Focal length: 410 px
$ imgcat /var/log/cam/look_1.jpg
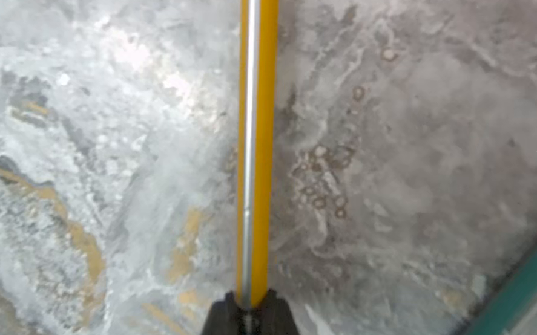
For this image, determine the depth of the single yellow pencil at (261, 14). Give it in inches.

About 3.0 inches

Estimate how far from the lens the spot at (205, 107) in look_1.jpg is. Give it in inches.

About 3.7 inches

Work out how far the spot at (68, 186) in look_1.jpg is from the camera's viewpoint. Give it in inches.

About 4.3 inches

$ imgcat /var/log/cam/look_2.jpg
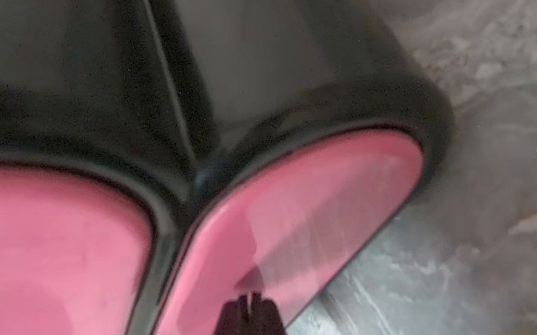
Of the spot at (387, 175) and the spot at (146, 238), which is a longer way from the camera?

The spot at (387, 175)

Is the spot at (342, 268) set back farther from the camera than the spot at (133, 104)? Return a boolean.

True

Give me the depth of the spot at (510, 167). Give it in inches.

About 3.5 inches

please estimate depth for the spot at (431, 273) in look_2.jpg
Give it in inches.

About 4.4 inches

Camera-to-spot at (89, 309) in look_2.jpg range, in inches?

About 3.1 inches

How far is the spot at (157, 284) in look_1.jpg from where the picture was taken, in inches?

About 4.6 inches

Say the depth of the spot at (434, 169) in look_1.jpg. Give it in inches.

About 3.6 inches

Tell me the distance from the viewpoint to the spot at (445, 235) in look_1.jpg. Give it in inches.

About 3.8 inches

